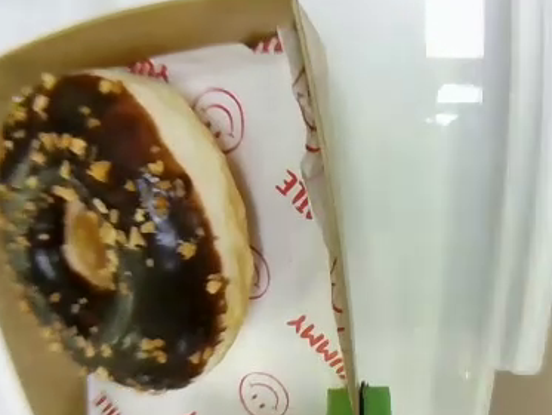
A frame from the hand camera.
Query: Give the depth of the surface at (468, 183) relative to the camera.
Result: Its depth is about 17.9 cm.
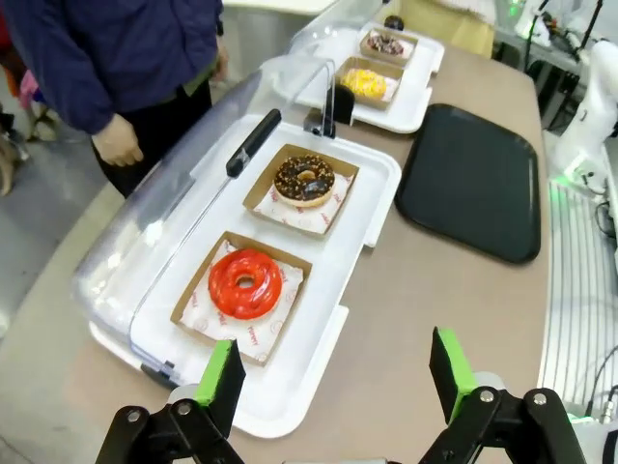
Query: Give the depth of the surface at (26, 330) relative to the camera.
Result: Its depth is about 124.7 cm.
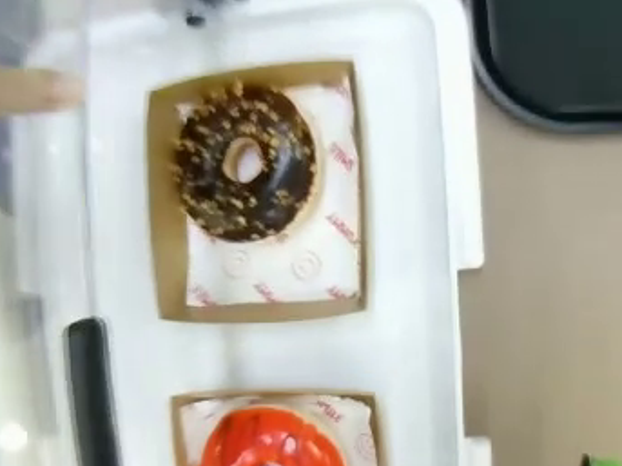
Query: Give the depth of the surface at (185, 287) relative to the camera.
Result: Its depth is about 41.3 cm.
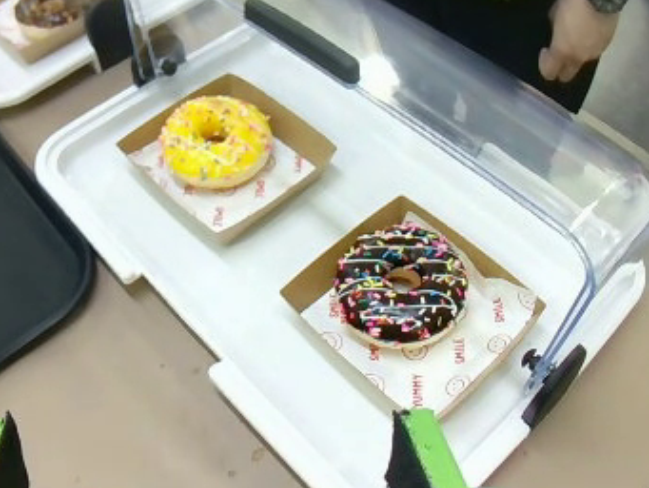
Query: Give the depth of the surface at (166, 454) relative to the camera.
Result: Its depth is about 44.8 cm.
